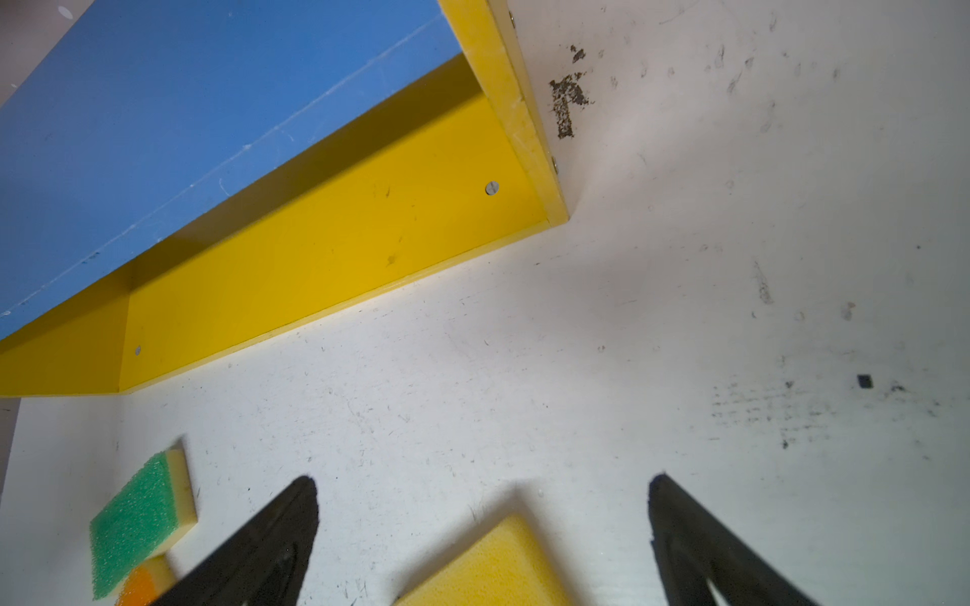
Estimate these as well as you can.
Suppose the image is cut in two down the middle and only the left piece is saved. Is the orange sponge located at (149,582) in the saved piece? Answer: yes
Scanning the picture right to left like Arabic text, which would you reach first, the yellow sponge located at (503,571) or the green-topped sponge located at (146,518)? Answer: the yellow sponge
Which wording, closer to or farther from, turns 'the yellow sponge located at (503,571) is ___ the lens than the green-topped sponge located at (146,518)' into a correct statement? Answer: closer to
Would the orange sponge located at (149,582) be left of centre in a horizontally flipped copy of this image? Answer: no
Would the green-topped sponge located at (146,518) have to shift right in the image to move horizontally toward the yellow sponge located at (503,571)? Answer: yes
